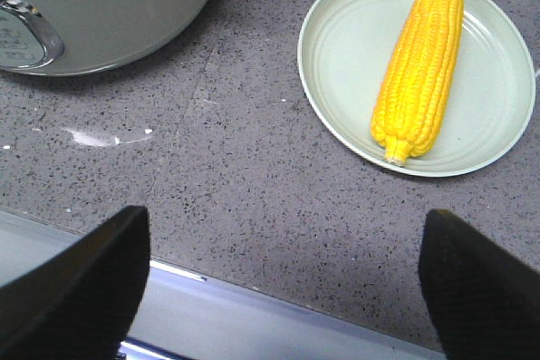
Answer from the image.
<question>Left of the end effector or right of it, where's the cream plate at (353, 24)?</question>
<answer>Right.</answer>
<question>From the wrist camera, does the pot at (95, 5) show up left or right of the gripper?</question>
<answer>Left.</answer>
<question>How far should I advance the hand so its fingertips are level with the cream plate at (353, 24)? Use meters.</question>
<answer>0.301 meters.</answer>
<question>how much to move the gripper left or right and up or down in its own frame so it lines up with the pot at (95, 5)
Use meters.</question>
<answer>0.117 meters left / 0.042 meters up.</answer>
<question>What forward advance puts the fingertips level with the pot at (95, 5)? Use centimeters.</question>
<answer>18.7 centimeters.</answer>
